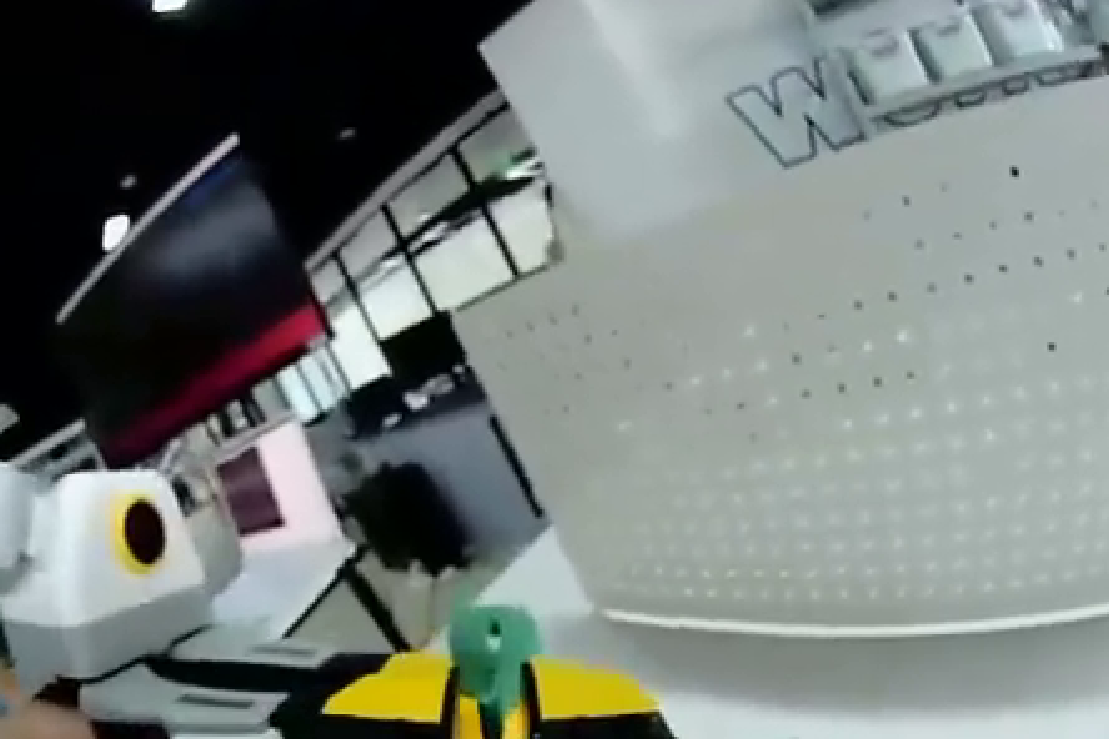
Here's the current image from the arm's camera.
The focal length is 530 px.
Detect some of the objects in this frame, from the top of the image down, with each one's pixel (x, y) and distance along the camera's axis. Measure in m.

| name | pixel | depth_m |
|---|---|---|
| large black television | [206, 298] | 0.697 |
| large black television | [430, 348] | 3.218 |

